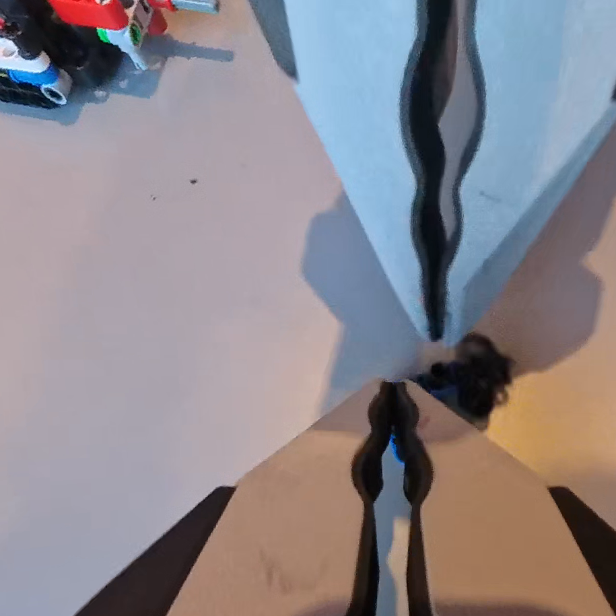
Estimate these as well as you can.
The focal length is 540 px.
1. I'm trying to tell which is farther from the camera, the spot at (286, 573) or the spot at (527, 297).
the spot at (527, 297)
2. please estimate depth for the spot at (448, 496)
8.5 centimetres
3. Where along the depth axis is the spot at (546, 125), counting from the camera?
9.8 centimetres
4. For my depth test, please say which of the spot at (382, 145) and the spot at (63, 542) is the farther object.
the spot at (63, 542)
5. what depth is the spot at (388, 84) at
10.7 centimetres
